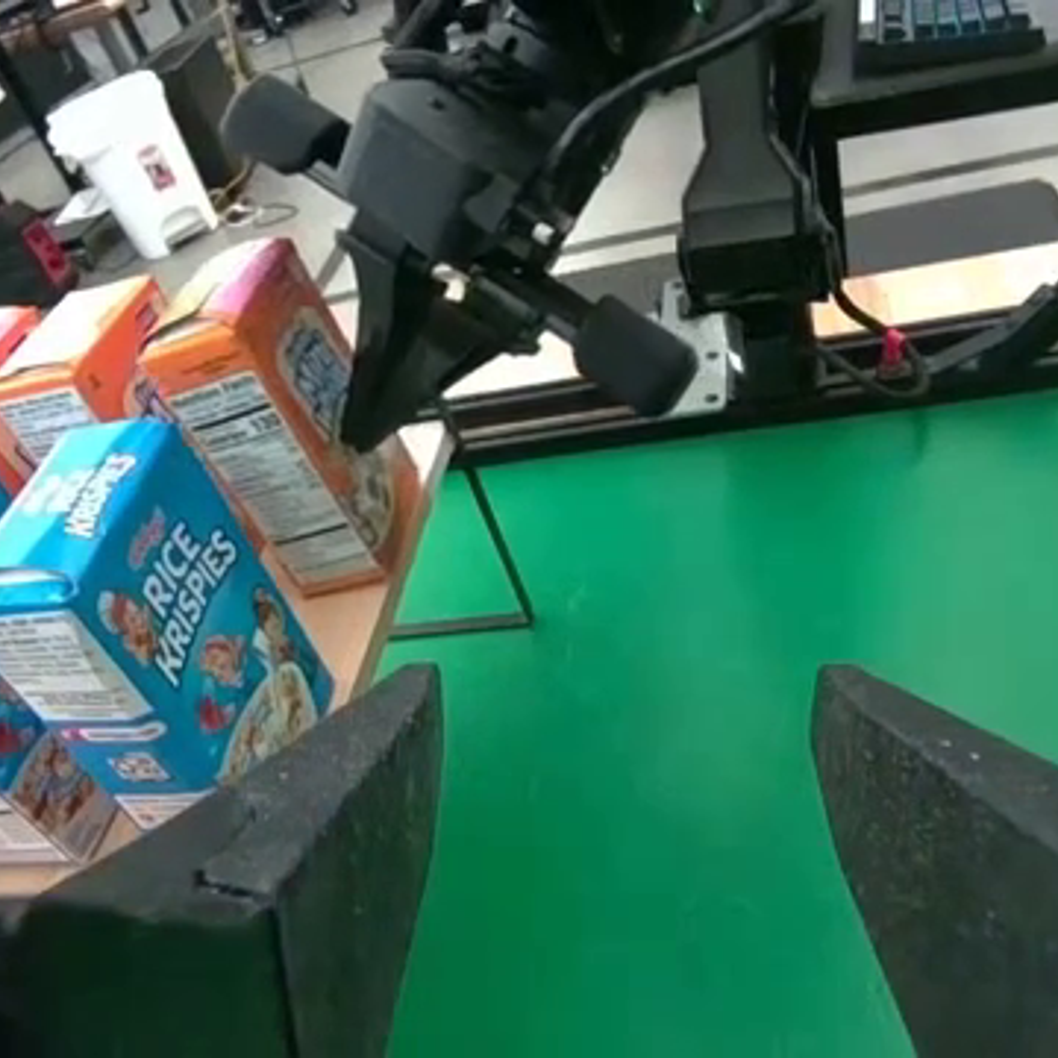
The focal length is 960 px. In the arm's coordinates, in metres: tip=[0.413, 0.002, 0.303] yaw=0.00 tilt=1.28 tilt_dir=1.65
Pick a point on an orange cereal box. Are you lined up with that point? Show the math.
Orange cereal box: pixel (69, 383)
Spot straight below the gripper: below the picture
Gap right in the picture ≈ -0.191 m
Gap up in the picture ≈ 0.223 m
Picture right, in the arm's axes = (cos(yaw), sin(yaw)) = (cos(0.00), sin(0.00)) = (1.000, 0.000)
Picture up, in the arm's axes = (-sin(yaw), cos(yaw)) = (0.000, 1.000)
Move = gap right · picture right + gap up · picture up = -0.191 · (1.000, 0.000) + 0.223 · (0.000, 1.000) = (-0.191, 0.223) m
New position = tip + move = (0.413, 0.002) + (-0.191, 0.223) = (0.222, 0.225) m
Length of the move = √((-0.191)² + 0.223²) = 0.294 m
Lined up (within 0.02 m)? 0.294 ≥ 0.02, so no
